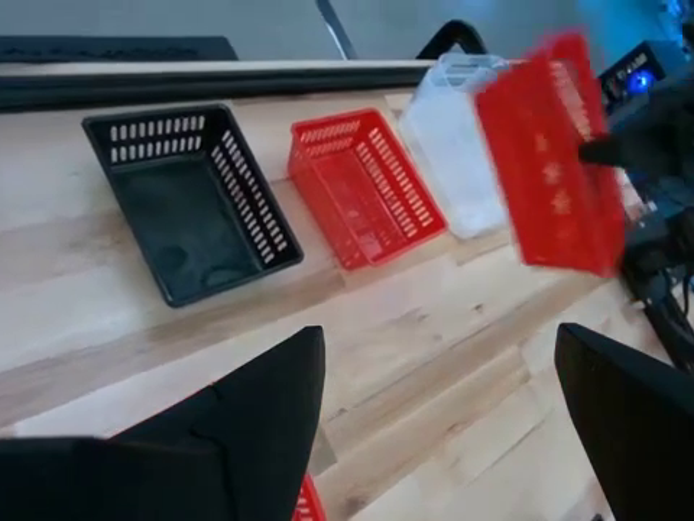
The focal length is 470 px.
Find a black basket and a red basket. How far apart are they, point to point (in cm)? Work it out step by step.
Black basket: pixel (198, 204), depth ≈ 41.3 cm
Red basket: pixel (375, 210), depth ≈ 51.8 cm
Difference across the image ≈ 15.1 cm
Depth difference = 51.8 - 41.3 = 10.5 cm
Distance = √(difference across the image² + depth difference²) = √(15.1² + 10.5²) = 18.4 cm
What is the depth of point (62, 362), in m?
0.319
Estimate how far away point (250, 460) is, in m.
0.067
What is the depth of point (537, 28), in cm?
304.5
